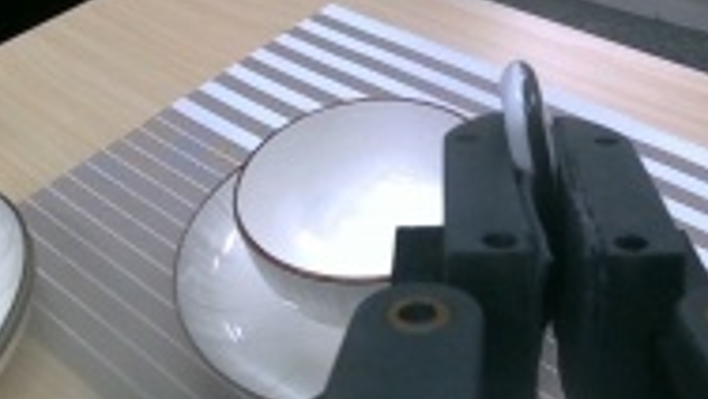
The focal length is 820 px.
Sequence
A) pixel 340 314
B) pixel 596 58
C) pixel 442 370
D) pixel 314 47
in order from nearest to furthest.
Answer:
pixel 442 370 < pixel 340 314 < pixel 596 58 < pixel 314 47

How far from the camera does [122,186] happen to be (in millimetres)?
483

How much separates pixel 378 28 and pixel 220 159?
0.525ft

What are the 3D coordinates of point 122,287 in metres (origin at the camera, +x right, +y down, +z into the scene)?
(-0.113, 0.043, 0.426)

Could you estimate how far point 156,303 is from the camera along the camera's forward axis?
0.42m

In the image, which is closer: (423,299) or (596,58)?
(423,299)

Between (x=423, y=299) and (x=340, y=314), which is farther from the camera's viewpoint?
(x=340, y=314)

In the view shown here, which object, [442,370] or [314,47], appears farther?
[314,47]

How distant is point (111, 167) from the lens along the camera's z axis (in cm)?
49.6

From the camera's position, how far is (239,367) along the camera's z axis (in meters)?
0.36

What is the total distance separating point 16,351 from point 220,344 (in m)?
0.10

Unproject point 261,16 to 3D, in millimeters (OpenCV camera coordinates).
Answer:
(-66, -134, 603)

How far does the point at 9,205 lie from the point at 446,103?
24.5 cm

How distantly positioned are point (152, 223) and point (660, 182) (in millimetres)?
275

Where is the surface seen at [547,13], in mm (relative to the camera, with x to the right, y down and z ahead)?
(429, -413, 1753)

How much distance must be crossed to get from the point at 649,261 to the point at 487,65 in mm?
466

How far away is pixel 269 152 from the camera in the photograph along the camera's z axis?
377 mm

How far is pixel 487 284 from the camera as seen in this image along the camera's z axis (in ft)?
0.26

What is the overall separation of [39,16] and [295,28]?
1.16 metres

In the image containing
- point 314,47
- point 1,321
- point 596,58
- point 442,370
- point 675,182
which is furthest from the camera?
point 314,47

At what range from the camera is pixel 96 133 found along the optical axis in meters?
0.52

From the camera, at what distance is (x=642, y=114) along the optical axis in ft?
1.55

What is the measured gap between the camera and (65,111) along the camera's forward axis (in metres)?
0.54
